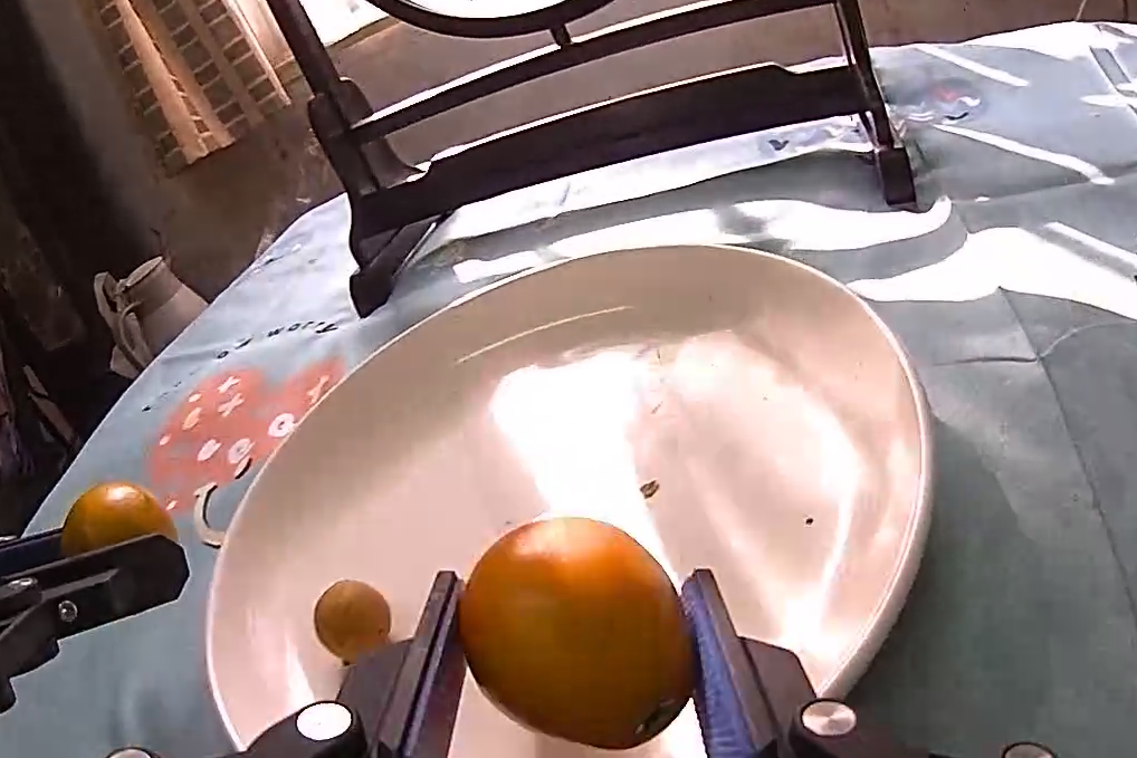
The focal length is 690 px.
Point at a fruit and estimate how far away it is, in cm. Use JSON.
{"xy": [573, 627], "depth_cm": 10.0}
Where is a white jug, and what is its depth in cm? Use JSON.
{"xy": [144, 310], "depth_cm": 91.0}
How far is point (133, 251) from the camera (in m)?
1.367
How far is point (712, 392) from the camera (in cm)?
25.2
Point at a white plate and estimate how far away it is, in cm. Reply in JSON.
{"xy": [728, 376], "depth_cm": 25.4}
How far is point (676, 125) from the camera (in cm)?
39.5
